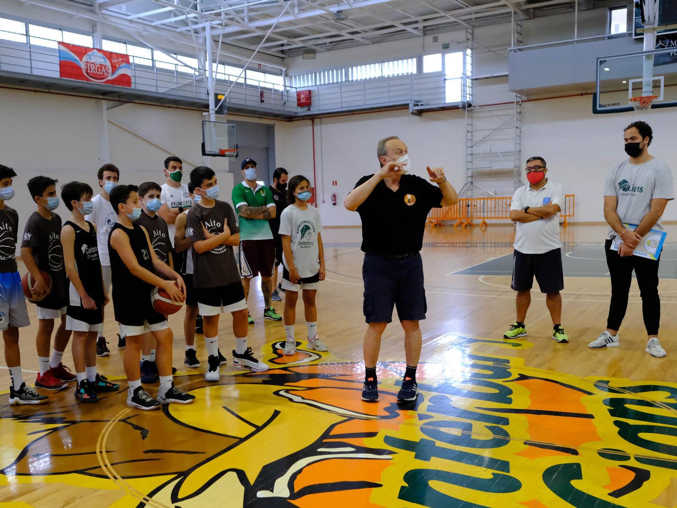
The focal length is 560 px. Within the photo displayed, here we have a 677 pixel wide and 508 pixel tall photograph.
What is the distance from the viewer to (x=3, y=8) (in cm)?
1601

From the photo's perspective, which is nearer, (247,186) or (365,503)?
(365,503)

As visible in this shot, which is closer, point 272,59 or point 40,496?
point 40,496

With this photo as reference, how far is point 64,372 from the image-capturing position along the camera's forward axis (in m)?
4.59

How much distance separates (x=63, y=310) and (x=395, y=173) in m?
2.89

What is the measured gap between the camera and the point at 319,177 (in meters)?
26.3

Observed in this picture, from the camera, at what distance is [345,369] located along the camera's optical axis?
469 cm

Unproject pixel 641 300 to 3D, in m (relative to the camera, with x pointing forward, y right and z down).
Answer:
(7.36, 3.90, 0.60)

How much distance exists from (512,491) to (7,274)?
3575 mm

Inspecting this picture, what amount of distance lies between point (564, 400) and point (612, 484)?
3.77 ft

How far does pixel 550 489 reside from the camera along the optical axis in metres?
2.68

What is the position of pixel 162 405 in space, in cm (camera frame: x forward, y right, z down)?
(394, -125, 107)

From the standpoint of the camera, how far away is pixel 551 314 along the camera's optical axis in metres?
5.54

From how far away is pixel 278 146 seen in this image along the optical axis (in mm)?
26212

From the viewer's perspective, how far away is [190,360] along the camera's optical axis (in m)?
4.89

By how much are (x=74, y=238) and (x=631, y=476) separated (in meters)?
3.82

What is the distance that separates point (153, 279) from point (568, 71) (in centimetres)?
1856

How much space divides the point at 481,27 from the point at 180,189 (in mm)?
19676

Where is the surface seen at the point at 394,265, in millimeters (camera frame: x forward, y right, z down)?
(3799, 376, 78)

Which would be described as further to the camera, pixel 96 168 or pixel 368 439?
pixel 96 168

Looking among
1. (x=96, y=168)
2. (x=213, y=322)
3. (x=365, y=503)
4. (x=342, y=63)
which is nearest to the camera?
(x=365, y=503)

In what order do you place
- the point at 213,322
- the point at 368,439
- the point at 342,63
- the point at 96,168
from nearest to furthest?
1. the point at 368,439
2. the point at 213,322
3. the point at 96,168
4. the point at 342,63

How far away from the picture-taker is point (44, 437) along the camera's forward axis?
346 cm
